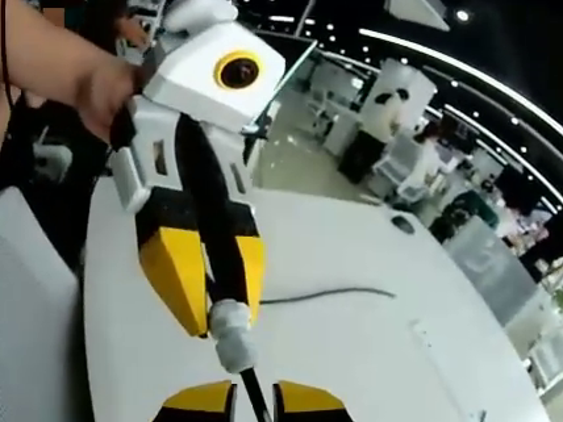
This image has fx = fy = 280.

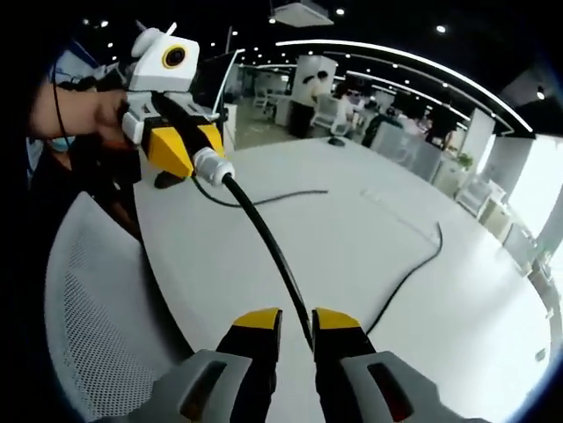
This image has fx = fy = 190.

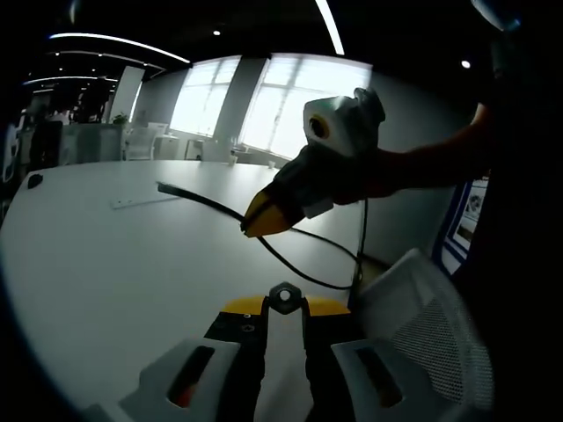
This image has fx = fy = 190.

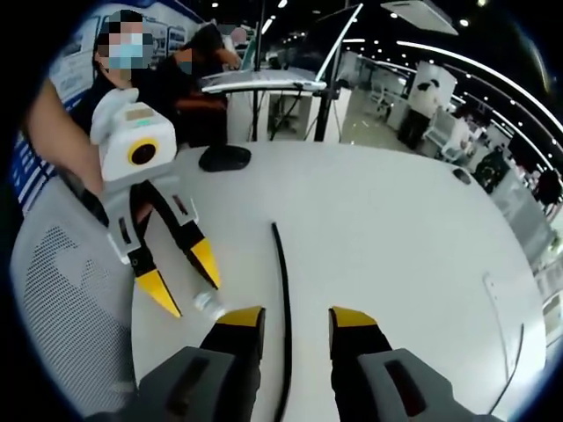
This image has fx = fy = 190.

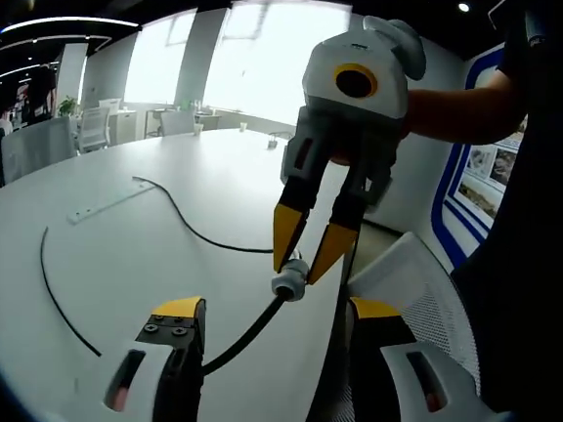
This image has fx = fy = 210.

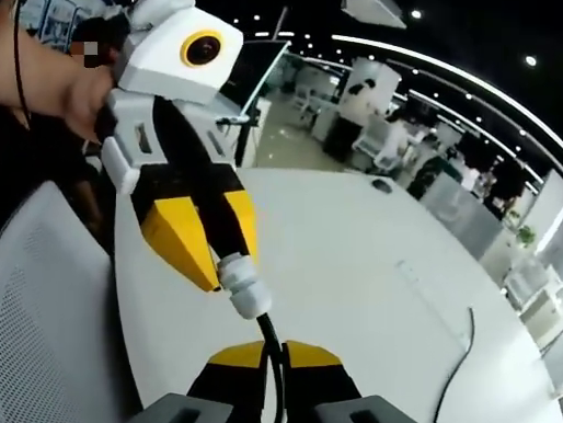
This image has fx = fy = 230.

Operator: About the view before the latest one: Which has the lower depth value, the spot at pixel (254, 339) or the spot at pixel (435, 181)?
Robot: the spot at pixel (254, 339)
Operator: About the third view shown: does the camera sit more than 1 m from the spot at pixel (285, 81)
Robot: yes
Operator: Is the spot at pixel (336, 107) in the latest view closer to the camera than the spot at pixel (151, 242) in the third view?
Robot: no
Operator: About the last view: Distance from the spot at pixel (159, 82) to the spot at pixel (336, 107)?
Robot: 4.18 m
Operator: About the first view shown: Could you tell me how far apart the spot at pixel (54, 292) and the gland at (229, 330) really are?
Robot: 0.28 m
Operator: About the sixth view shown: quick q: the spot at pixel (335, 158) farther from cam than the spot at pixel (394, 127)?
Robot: yes
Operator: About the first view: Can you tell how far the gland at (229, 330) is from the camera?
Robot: 0.11 m
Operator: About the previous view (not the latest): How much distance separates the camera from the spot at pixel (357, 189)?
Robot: 0.14 m
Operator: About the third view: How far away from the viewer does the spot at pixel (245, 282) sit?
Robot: 0.31 m
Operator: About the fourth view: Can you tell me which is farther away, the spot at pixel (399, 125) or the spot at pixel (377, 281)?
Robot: the spot at pixel (399, 125)
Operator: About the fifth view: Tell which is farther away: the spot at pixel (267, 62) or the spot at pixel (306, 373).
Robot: the spot at pixel (267, 62)
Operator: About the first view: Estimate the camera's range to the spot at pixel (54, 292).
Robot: 0.24 m
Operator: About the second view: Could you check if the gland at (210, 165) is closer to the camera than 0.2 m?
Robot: yes
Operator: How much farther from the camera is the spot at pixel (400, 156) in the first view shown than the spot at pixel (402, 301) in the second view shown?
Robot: 2.59 m
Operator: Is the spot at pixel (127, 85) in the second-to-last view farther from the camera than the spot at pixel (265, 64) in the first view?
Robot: yes
